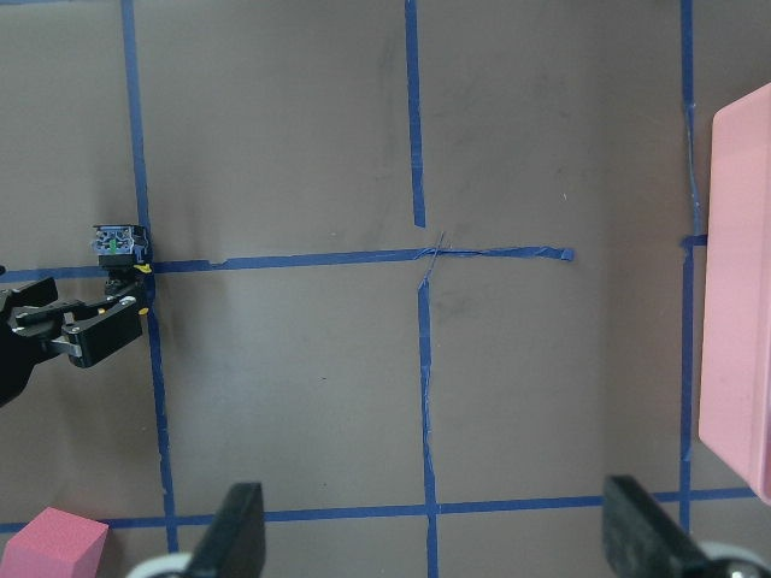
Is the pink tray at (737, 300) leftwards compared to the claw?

no

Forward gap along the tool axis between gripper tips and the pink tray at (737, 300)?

0.294 metres

